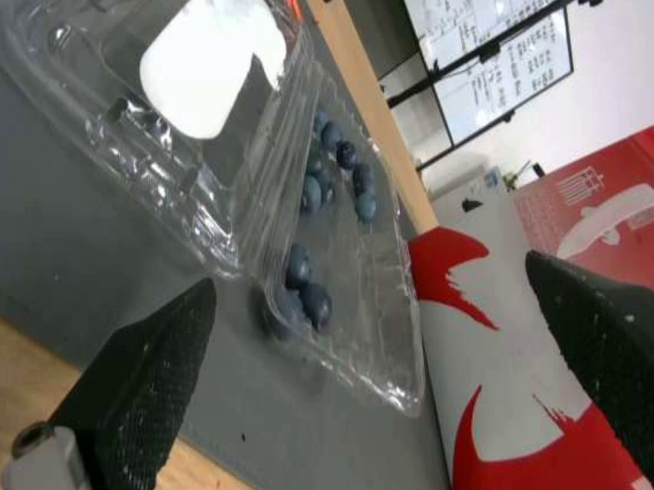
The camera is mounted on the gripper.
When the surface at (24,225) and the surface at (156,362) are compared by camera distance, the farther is the surface at (24,225).
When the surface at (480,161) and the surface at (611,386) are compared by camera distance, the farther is the surface at (480,161).
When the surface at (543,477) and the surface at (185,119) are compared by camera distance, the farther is the surface at (543,477).
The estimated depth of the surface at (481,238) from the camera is 437 mm.
